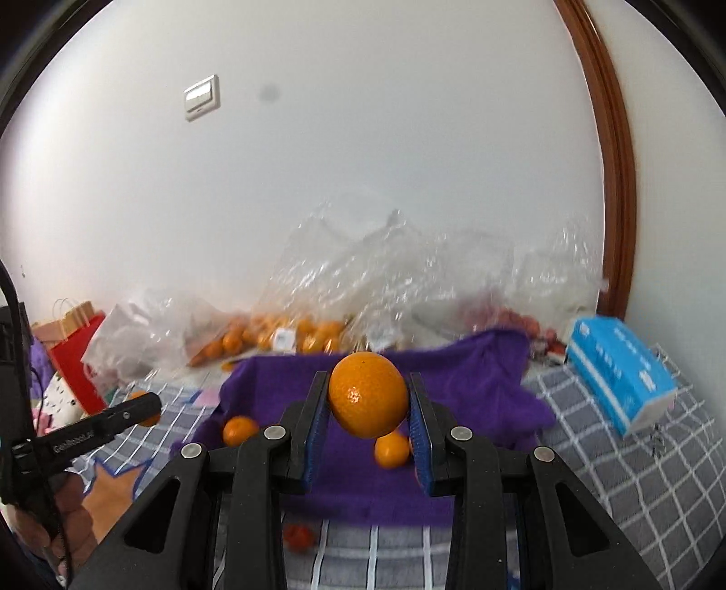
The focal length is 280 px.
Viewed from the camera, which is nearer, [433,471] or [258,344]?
[433,471]

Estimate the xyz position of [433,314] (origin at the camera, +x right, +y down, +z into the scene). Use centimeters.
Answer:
(8.6, 0.7, 36.3)

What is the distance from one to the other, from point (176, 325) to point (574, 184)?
73.8 centimetres

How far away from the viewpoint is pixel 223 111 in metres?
0.383

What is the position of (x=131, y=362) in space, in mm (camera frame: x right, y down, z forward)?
(-554, 125, 472)

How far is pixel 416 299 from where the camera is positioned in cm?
36.0

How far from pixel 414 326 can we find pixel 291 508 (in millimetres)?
274

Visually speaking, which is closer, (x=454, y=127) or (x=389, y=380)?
(x=389, y=380)

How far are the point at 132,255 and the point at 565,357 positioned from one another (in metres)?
0.922

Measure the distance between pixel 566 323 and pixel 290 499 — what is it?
0.464 meters

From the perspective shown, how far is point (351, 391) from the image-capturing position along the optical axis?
0.098 metres

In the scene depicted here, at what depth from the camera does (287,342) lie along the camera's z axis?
0.432 m

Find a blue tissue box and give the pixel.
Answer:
(622, 368)

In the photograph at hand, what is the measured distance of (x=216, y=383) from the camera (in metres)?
0.389

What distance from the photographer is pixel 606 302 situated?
433 mm

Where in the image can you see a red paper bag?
[75,359]

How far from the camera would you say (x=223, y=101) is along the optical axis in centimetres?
37.3

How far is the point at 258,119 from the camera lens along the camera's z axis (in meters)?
0.389

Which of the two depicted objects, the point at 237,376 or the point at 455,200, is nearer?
the point at 237,376
